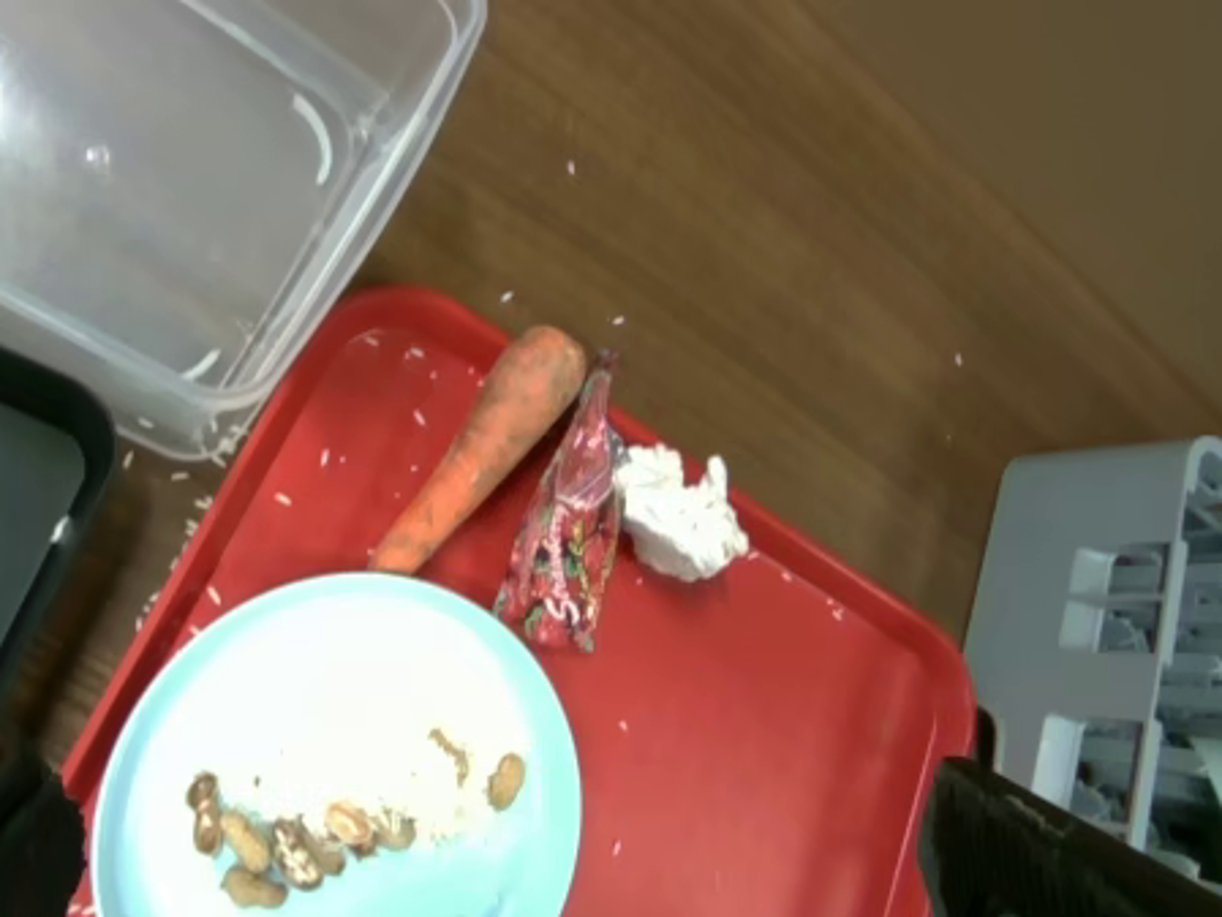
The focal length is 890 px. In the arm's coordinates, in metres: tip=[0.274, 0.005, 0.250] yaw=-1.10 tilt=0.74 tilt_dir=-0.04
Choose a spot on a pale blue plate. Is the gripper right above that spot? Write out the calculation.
Pale blue plate: pixel (447, 910)
Spot straight below the gripper: (210, 692)
Gap right in the picture: about 0.096 m
Gap up in the picture: about -0.087 m
Picture right, in the arm's axes = (cos(yaw), sin(yaw)) = (cos(-1.10), sin(-1.10)) = (0.454, -0.891)
Picture up, in the arm's axes = (-sin(yaw), cos(yaw)) = (0.891, 0.454)
Move = gap right * picture right + gap up * picture up = 0.096 * (0.454, -0.891) + (-0.087) * (0.891, 0.454) = (-0.034, -0.125) m
Target = tip + move = (0.274, 0.005) + (-0.034, -0.125) = (0.240, -0.120) m
Length of the move = sqrt((-0.034)^2 + (-0.125)^2) = 0.130 m
Lined up (within 0.02 m)? 0.130 >= 0.02, so no
